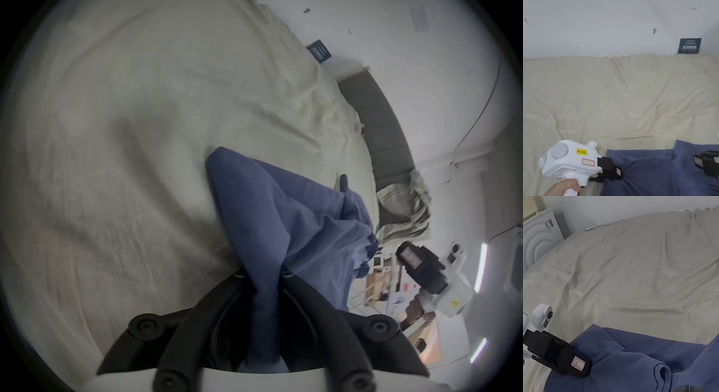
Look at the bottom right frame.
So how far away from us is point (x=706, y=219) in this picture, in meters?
0.640m, roughly.

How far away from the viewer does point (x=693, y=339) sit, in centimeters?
Approximately 24.1cm.

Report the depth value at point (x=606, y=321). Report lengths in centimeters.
36.4cm from the camera.

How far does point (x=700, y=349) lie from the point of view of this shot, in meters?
I'd estimate 0.211m.

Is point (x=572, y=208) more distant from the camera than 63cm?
yep

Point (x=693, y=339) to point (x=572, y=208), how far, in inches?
Close to 65.5in.

